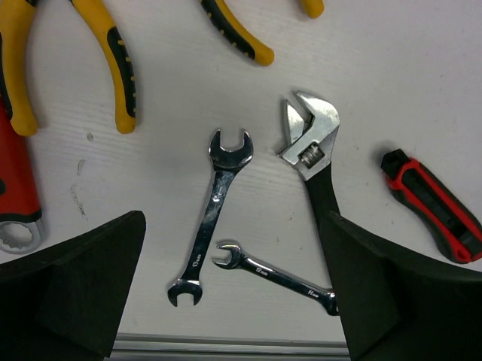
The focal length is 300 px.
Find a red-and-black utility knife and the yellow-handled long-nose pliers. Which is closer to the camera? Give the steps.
Red-and-black utility knife: pixel (456, 229), depth: about 25.1 cm
Yellow-handled long-nose pliers: pixel (16, 101), depth: about 16.2 cm
Comparison: 16.2 < 25.1
Answer: yellow-handled long-nose pliers
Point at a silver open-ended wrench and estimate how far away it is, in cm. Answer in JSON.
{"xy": [228, 162], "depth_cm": 20.6}
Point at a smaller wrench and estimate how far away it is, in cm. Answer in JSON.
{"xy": [238, 259], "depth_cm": 24.0}
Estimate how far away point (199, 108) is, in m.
0.193
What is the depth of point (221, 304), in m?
0.257
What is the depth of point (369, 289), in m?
0.091
